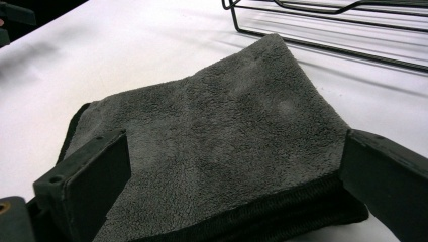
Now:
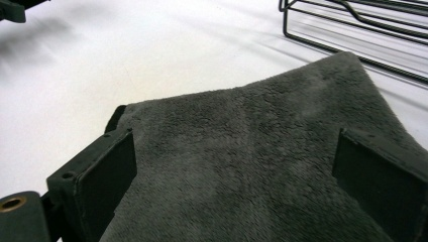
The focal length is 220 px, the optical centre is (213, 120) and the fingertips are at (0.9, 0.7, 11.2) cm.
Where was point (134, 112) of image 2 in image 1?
[96, 106]
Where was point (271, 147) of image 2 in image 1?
[204, 119]
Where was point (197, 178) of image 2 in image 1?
[141, 152]
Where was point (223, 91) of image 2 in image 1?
[174, 81]
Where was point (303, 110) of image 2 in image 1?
[236, 87]
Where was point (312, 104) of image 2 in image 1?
[244, 81]
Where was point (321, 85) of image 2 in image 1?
[252, 64]
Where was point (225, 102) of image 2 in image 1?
[173, 89]
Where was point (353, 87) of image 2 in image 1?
[276, 61]
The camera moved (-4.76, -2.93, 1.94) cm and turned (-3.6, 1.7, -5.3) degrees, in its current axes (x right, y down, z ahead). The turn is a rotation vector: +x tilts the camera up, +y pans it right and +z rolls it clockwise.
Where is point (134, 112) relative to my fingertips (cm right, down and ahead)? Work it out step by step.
Match in image 1: (96, 106)
Lens distortion: small
Without the rotation = (96, 106) rotated by (3.6, -1.7, 5.3) degrees = (89, 80)
Disparity in x = 89 - 134 = -45 px
Pixels from centre = 89 - 213 = -124 px
Depth = (focal length * move right - pixels from centre * move ahead) / disparity = (220 * (-4.76) - (-124) * 1.94) / (-45) = (-1047.2 - (-240.56)) / (-45) = -806.64 / (-45) = 17.9 cm
Right of the camera = (x - centre x) * depth / focal length = (134 - 213) * 17.9 / 220 = -6.4 cm
Down from the camera = (y - centre y) * depth / focal length = (112 - 120) * 17.9 / 220 = -0.7 cm
Offset = (right, down, depth) - fingertips = (-6.4, -0.7, 17.9) - (0.9, 0.7, 11.2) = (-7.3, -1.4, 6.7) cm
Would closing now pinch that exact spot? no
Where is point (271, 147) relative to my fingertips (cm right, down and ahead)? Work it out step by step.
Match in image 1: (204, 119)
Lens distortion: small
Without the rotation = (204, 119) rotated by (3.6, -1.7, 5.3) degrees = (198, 104)
Disparity in x = 198 - 271 = -73 px
Pixels from centre = 198 - 213 = -15 px
Depth = (focal length * move right - pixels from centre * move ahead) / disparity = (220 * (-4.76) - (-15) * 1.94) / (-73) = (-1047.2 - (-29.1)) / (-73) = -1018.1 / (-73) = 13.9 cm
Right of the camera = (x - centre x) * depth / focal length = (271 - 213) * 13.9 / 220 = 3.7 cm
Down from the camera = (y - centre y) * depth / focal length = (147 - 120) * 13.9 / 220 = 1.7 cm
Offset = (right, down, depth) - fingertips = (3.7, 1.7, 13.9) - (0.9, 0.7, 11.2) = (2.8, 1.0, 2.7) cm
Would closing now pinch that exact spot? no
